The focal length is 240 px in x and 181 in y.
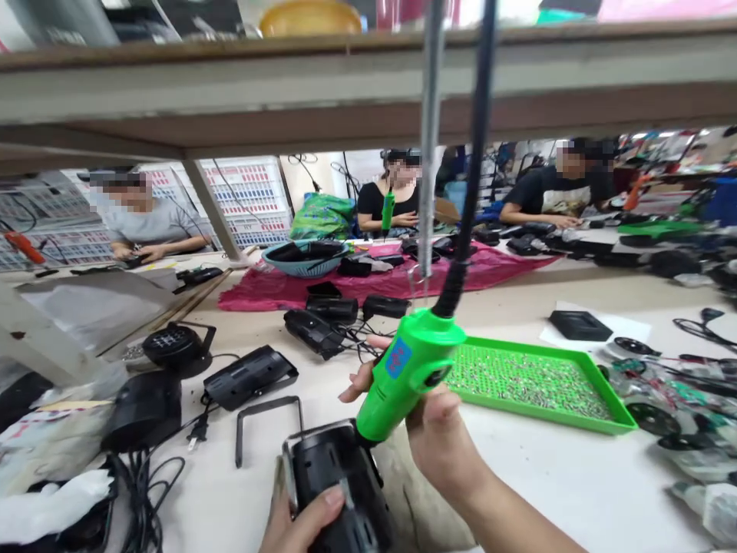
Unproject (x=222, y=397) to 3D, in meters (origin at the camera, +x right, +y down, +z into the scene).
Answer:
(-0.207, 0.227, 0.326)

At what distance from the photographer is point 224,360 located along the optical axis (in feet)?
1.537

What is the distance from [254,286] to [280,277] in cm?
10.5

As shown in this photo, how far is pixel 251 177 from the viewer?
156.1 centimetres

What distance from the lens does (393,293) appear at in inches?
27.63

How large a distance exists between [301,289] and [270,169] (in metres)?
1.320

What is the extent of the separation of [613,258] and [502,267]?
43.2 cm

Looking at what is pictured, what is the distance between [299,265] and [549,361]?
0.666 meters

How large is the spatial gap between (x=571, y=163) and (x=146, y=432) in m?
1.830

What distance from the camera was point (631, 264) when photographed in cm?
82.9

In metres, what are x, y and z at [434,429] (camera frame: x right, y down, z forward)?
(0.038, 0.117, 0.139)

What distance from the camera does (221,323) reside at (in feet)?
1.947

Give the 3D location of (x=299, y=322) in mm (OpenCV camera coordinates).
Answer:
(-136, 119, 465)

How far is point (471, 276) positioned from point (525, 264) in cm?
20.0

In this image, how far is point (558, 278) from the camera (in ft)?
2.448

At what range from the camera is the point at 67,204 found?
243.5 centimetres

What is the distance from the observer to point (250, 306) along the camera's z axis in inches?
24.85

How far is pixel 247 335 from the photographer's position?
536 mm
